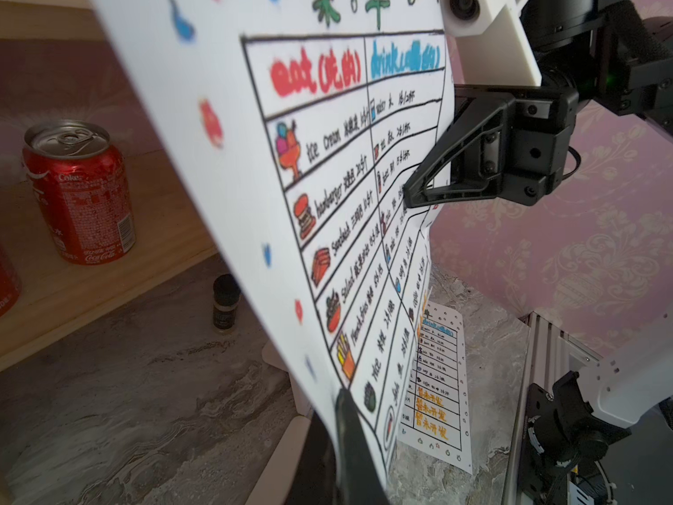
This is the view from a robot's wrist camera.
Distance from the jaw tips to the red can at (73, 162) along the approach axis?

161 millimetres forward.

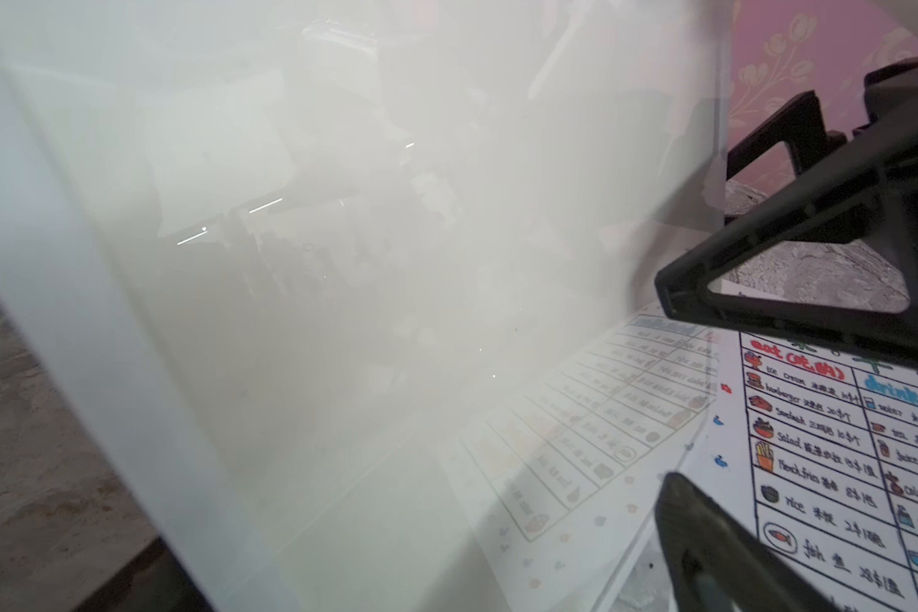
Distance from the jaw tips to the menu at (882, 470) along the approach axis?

105 millimetres forward.

